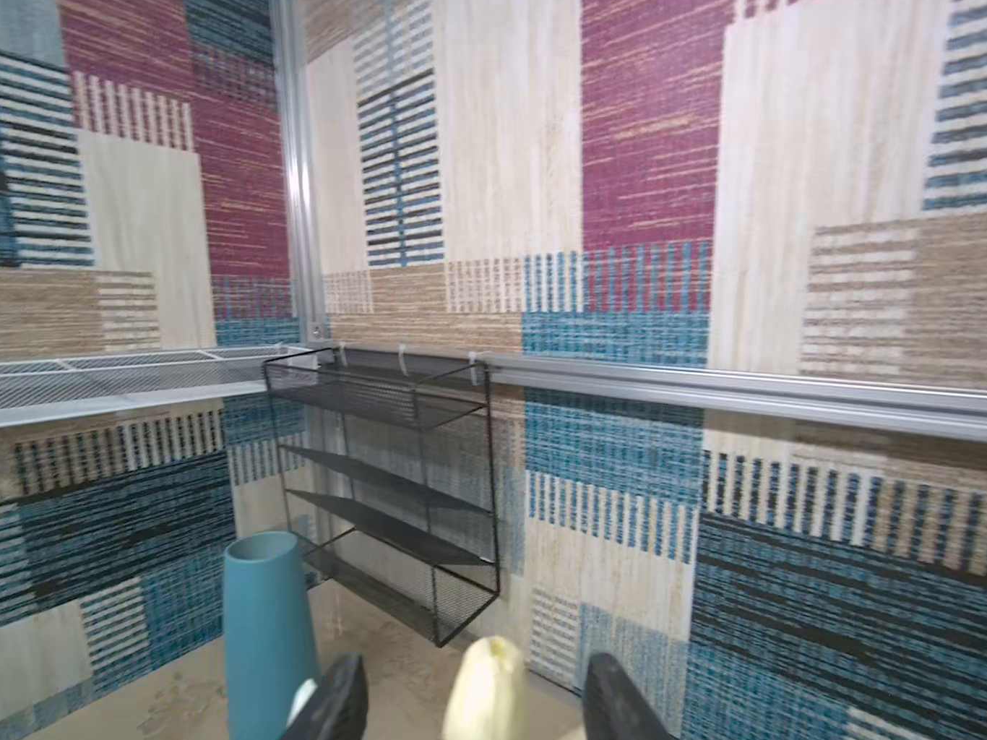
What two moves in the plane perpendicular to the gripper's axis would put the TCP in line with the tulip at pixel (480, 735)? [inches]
It's 0.1 inches right and 3.9 inches down.

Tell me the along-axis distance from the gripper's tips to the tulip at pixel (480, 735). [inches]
Still 2.1 inches.

